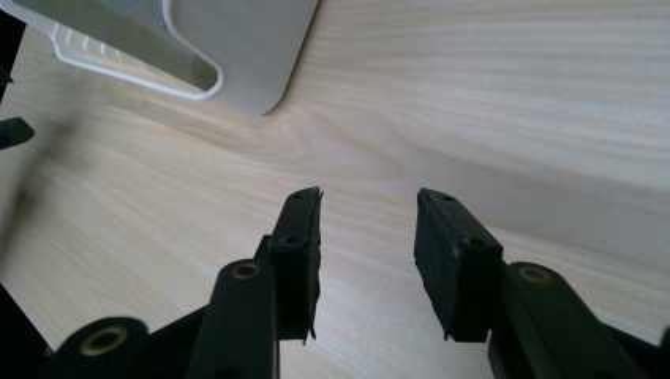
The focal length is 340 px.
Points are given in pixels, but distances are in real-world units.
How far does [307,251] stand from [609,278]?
122mm

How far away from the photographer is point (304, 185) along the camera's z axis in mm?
201

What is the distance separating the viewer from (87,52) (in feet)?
0.828

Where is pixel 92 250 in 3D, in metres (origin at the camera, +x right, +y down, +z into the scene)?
(-0.216, 0.055, 0.305)

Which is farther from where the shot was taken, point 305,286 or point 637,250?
point 637,250

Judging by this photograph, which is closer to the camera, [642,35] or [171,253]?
[642,35]

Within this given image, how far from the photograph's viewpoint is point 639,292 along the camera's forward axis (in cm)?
12.2

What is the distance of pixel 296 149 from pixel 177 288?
133 mm

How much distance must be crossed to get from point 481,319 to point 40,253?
43.9 cm

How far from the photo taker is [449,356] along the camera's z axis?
14.9 centimetres

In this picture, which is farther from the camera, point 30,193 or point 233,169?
point 30,193

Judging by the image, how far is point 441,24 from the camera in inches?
6.84

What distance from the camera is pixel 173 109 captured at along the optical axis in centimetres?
27.6

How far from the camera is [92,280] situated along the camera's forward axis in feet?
0.975

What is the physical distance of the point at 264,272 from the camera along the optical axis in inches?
2.73

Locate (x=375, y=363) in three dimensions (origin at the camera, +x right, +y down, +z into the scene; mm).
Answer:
(20, 84, 164)

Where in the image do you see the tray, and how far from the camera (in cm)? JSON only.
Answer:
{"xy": [261, 54], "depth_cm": 18.4}

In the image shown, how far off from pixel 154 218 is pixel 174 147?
0.058m
